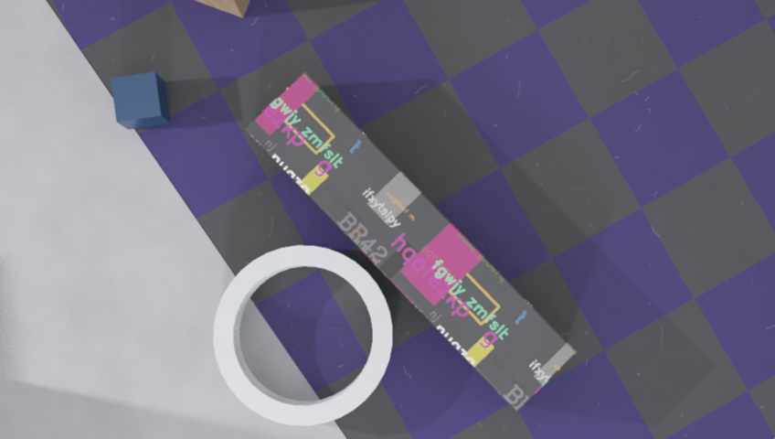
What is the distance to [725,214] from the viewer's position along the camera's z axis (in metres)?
0.568

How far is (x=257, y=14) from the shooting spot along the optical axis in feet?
1.890

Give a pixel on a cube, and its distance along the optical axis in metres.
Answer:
[140, 101], 0.547 metres

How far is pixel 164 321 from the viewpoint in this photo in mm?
562

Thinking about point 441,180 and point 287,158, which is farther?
point 441,180

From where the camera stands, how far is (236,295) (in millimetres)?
539

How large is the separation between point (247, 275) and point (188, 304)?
4.6 cm

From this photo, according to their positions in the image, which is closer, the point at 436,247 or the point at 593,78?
the point at 436,247

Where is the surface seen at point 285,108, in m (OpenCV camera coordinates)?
(-0.055, -0.060, 0.533)

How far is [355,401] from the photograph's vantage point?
535mm

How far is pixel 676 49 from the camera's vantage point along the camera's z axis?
57.5 centimetres

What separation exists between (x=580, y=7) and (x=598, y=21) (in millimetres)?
13

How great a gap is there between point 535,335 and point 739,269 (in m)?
0.133

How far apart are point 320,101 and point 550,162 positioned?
0.453 ft

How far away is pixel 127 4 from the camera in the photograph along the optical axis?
1.891 ft

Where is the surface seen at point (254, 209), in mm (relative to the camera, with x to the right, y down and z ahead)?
(-76, -5, 567)

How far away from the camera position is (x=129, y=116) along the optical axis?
54.6 cm

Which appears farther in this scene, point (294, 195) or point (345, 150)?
point (294, 195)
